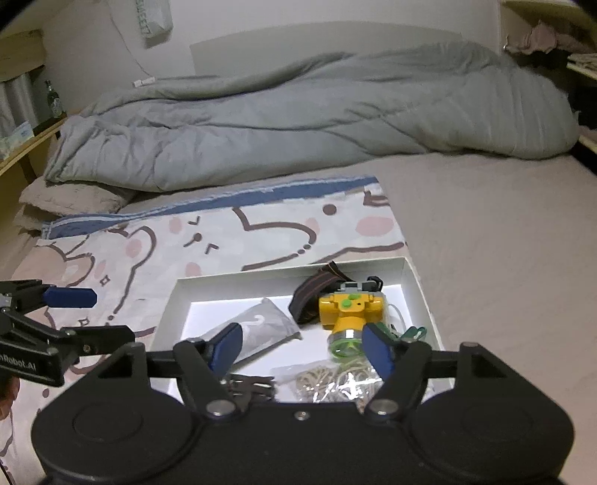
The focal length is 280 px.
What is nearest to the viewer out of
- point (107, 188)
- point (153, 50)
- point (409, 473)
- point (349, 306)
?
point (409, 473)

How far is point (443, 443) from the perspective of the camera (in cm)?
4.1

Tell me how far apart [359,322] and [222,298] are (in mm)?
203

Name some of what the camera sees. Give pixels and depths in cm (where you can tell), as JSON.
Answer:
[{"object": "rumpled grey duvet", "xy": [298, 119], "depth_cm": 63.4}, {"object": "yellow headlamp", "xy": [349, 310], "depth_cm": 28.7}, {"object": "beige sheet", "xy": [485, 243], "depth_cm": 41.7}, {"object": "bear-print cloth", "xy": [261, 231], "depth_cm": 48.2}, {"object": "shallow white box", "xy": [291, 284]}, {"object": "black cut-out ornament", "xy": [250, 386], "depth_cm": 24.4}]

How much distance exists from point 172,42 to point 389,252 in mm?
1208

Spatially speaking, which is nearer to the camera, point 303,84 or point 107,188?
point 107,188

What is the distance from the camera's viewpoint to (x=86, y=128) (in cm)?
57.6

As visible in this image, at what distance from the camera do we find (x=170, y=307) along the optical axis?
1.112ft

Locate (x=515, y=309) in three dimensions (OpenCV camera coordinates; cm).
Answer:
(30.5, 7.3, 31.3)

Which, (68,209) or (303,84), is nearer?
(68,209)

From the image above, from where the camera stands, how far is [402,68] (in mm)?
726

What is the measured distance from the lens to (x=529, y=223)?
0.428 meters

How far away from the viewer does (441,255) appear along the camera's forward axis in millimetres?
414

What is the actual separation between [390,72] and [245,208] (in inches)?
26.87

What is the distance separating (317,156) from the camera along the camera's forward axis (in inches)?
25.30

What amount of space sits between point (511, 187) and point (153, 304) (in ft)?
2.613

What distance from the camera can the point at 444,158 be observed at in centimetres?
64.4

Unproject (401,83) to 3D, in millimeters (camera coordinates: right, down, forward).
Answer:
(285, -518, 666)
